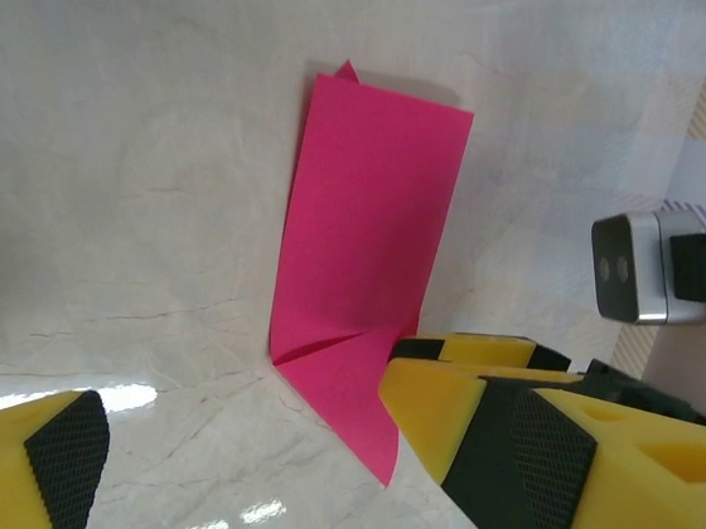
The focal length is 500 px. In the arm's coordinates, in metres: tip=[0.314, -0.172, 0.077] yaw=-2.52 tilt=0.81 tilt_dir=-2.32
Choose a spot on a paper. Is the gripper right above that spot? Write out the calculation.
Paper: at (380, 160)
Going straight down, the gripper lands at: (147, 314)
Error right in the image ≈ 0.095 m
Error up in the image ≈ 0.029 m
Image right, in the arm's axes = (cos(yaw), sin(yaw)) = (cos(-2.52), sin(-2.52)) = (-0.813, -0.582)
Image up, in the arm's axes = (-sin(yaw), cos(yaw)) = (0.582, -0.813)
Move = error right × image right + error up × image up = 0.095 × (-0.813, -0.582) + 0.029 × (0.582, -0.813) = (-0.060, -0.079) m
Target = tip + move = (0.314, -0.172) + (-0.060, -0.079) = (0.254, -0.251) m
Length of the move = √((-0.060)² + (-0.079)²) = 0.099 m
Lined up (within 0.02 m)? 0.099 ≥ 0.02, so no
